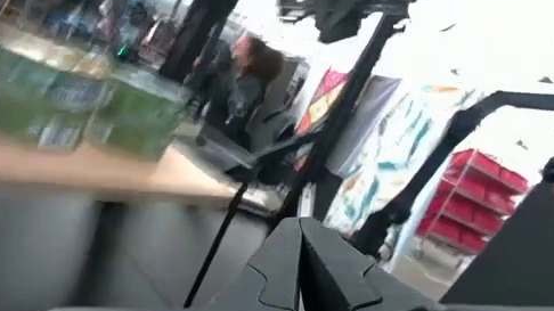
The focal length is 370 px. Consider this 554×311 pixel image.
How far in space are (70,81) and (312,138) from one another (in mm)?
577

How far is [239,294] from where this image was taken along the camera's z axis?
0.200 ft

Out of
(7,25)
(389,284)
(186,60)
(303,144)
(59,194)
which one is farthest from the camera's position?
(303,144)

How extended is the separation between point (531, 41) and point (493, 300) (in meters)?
2.181

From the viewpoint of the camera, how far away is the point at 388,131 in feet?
11.015

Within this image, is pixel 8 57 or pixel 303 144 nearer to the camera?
pixel 8 57

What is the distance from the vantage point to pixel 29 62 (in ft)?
0.810

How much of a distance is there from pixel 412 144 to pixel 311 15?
9.052 feet

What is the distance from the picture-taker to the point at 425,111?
304.8 cm

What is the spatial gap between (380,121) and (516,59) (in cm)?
118.6

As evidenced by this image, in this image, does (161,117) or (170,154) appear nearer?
(161,117)

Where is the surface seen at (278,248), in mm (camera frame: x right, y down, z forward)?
(0, 20, 80)

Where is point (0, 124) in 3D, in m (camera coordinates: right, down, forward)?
(-0.193, -0.021, 0.251)

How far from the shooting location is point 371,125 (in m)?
3.591

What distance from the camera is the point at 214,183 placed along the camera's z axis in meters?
0.380

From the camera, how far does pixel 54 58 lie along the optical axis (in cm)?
26.7

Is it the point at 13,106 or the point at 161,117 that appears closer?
the point at 13,106

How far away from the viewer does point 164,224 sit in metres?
0.568

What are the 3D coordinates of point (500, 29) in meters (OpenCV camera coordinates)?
(1.826, -1.030, 3.082)

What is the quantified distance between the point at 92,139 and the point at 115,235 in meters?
0.203

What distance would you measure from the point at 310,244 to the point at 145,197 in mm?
239

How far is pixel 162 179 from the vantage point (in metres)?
0.323

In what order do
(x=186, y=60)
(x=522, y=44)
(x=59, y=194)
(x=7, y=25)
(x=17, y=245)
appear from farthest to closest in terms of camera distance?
(x=522, y=44)
(x=186, y=60)
(x=17, y=245)
(x=7, y=25)
(x=59, y=194)
